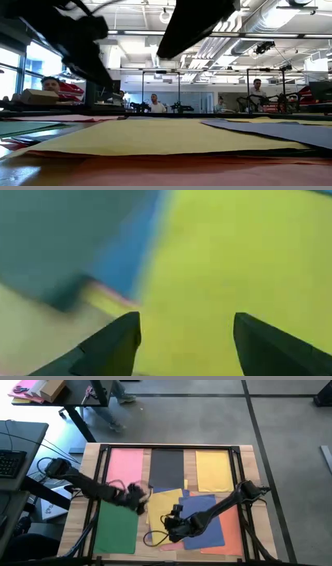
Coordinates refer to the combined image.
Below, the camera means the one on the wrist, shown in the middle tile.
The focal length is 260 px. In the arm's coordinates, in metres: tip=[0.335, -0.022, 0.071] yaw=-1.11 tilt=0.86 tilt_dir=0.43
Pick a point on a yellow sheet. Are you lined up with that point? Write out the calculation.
Yellow sheet: pixel (264, 271)
Where the gripper would land if it went straight down: (172, 364)
Gap right in the picture ≈ 0.076 m
Gap up in the picture ≈ 0.072 m
Picture right, in the arm's axes = (cos(yaw), sin(yaw)) = (cos(-1.11), sin(-1.11)) = (0.445, -0.896)
Picture up, in the arm's axes = (-sin(yaw), cos(yaw)) = (0.896, 0.445)
Move = gap right × picture right + gap up × picture up = 0.076 × (0.445, -0.896) + 0.072 × (0.896, 0.445) = (0.098, -0.036) m
Target = tip + move = (0.335, -0.022) + (0.098, -0.036) = (0.433, -0.058) m
Length of the move = √(0.098² + (-0.036)²) = 0.104 m
Lined up (within 0.02 m)? 0.104 ≥ 0.02, so no
